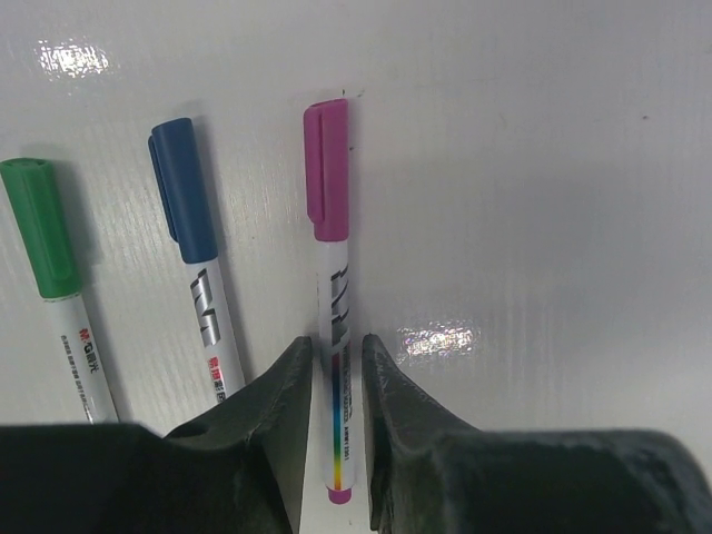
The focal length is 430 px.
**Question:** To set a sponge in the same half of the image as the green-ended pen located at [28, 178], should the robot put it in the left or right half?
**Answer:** left

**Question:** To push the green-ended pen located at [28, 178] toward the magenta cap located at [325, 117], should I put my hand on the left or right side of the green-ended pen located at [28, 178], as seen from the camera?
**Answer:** left

